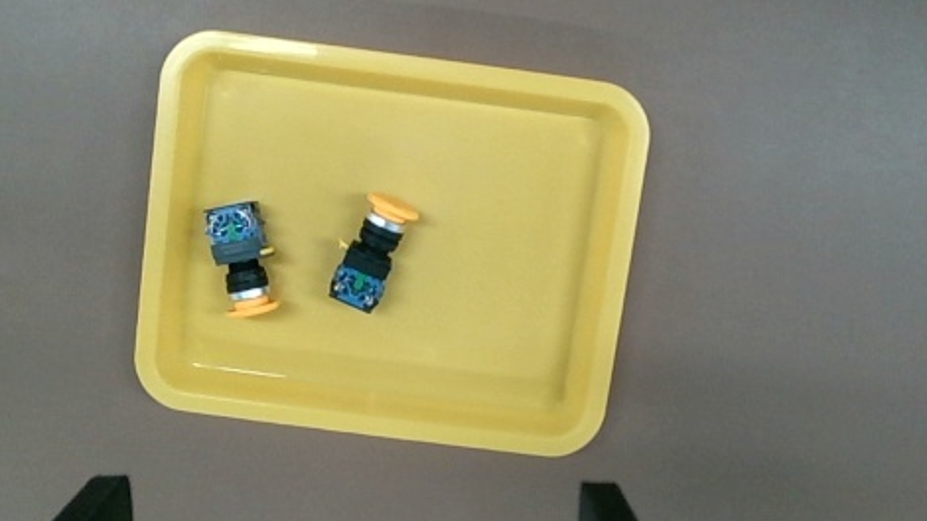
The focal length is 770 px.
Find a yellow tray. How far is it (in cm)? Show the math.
Position in the image: (486, 348)
Edges: (148, 214), (625, 275)
Size in the image = sqrt((625 - 148)^2 + (275 - 214)^2) = 481 px
Physical size ≈ 33.0 cm
Depth = focal length * physical size / size in the image = 770 * 33.0 / 481 = 52.8 cm
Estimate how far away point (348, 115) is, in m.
0.541
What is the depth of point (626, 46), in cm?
53.6
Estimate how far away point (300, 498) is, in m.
0.572
